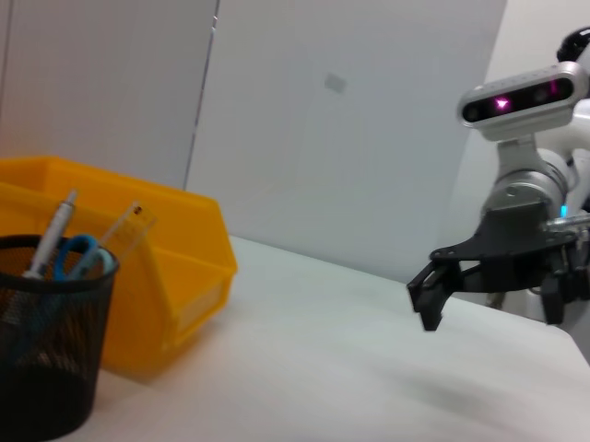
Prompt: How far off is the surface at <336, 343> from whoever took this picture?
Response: Relative to the camera, the surface at <336, 343> sits at a depth of 56.4 centimetres.

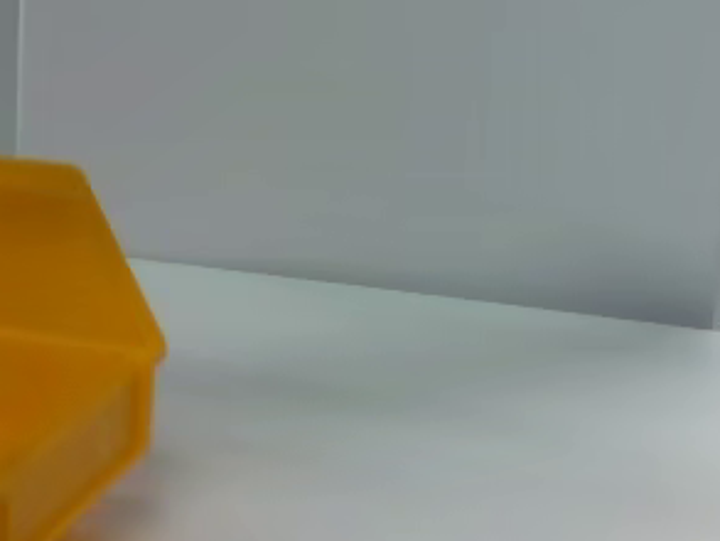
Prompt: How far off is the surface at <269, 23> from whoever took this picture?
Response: Relative to the camera, the surface at <269, 23> sits at a depth of 82.0 centimetres.

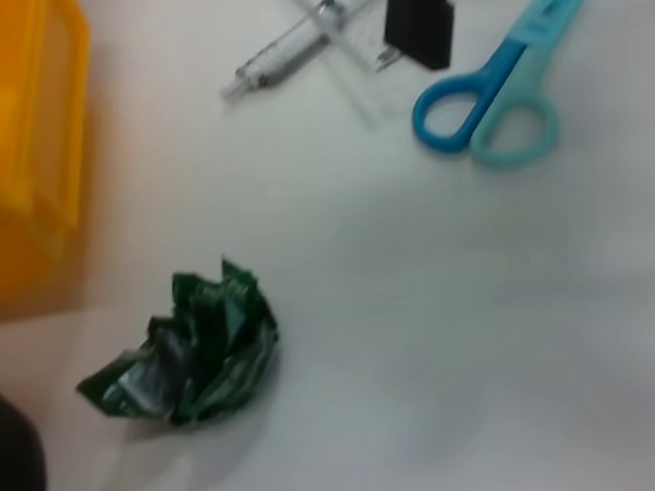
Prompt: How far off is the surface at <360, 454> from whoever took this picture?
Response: Relative to the camera, the surface at <360, 454> sits at a depth of 25.5 centimetres.

